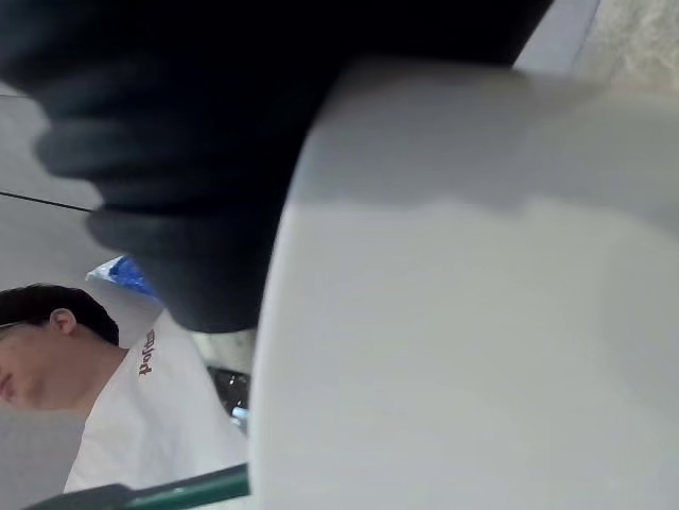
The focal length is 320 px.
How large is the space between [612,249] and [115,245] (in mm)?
120

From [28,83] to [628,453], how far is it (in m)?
0.131

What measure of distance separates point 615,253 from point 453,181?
21mm

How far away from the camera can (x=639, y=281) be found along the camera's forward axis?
0.037 m

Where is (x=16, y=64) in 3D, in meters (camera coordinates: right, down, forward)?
(-0.071, -0.046, 0.071)

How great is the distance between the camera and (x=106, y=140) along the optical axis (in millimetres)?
82

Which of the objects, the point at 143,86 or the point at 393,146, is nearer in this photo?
the point at 393,146

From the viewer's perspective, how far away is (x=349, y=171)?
0.051 metres

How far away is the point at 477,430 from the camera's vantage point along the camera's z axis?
3.9 cm

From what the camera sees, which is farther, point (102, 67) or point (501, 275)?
point (102, 67)

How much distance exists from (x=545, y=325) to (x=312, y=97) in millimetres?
78

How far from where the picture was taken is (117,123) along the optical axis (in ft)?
0.258

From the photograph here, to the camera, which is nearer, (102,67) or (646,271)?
(646,271)

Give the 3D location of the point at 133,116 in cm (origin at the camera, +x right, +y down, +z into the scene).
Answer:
(-4.7, -3.6, 7.7)

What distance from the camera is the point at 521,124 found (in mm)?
47

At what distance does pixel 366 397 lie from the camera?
4.3 centimetres

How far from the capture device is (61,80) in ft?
0.239

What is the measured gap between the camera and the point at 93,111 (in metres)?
0.077

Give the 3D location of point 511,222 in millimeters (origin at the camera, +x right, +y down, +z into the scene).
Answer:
(24, -6, 42)

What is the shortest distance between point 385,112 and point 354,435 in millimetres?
51
